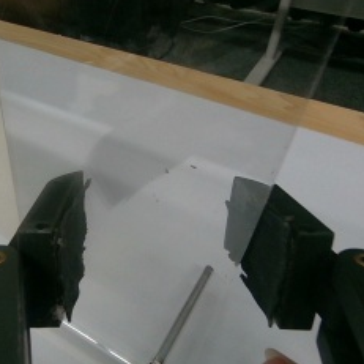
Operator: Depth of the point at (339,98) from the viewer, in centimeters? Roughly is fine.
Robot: Approximately 158cm
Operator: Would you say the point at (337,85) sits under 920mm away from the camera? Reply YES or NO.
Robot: NO
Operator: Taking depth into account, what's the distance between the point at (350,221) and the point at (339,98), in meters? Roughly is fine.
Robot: Approximately 1.47m
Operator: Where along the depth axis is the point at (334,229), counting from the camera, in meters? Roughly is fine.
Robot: Approximately 0.26m
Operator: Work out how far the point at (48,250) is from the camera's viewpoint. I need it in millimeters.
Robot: Approximately 76mm
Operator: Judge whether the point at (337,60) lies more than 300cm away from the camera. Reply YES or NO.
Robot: NO
